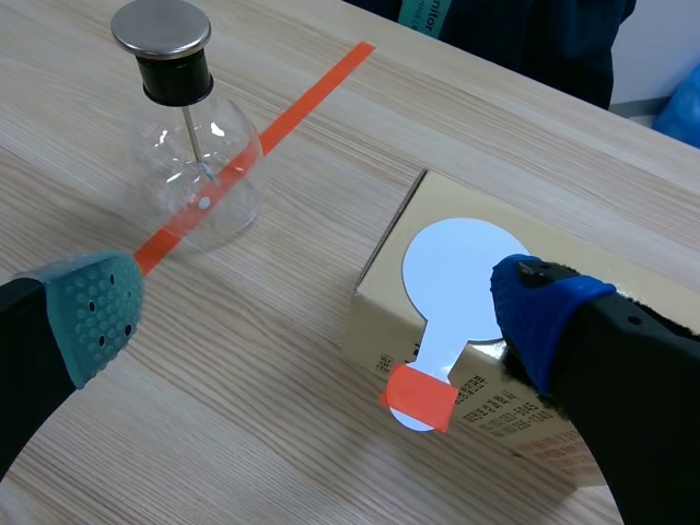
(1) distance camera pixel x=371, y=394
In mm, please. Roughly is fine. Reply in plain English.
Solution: Roughly 293 mm.
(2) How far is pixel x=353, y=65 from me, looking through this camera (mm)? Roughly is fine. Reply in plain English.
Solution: The camera is 473 mm from pixel x=353, y=65.
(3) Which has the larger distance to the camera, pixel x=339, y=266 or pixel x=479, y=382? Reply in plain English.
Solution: pixel x=339, y=266
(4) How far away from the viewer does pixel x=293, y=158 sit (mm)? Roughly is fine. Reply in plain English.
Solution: Somewhere near 395 mm.
